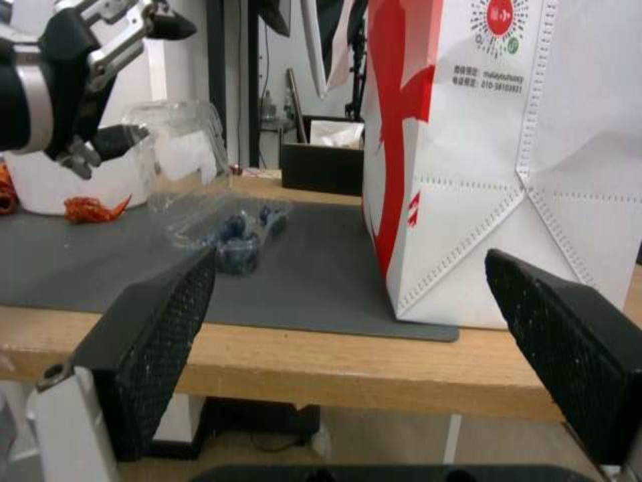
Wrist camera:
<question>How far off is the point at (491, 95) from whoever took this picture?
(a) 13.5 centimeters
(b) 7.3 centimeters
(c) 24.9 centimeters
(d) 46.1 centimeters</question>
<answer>c</answer>
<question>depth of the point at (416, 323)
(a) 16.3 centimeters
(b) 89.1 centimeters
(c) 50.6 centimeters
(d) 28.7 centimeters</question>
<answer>d</answer>
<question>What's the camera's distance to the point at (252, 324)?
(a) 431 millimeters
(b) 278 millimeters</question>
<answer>b</answer>
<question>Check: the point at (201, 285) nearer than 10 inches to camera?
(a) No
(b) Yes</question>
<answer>b</answer>
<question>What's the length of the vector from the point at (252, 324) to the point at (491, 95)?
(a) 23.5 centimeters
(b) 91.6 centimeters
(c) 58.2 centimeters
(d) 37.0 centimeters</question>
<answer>a</answer>
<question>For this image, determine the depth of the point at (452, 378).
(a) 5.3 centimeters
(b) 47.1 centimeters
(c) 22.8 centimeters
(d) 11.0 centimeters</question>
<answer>c</answer>
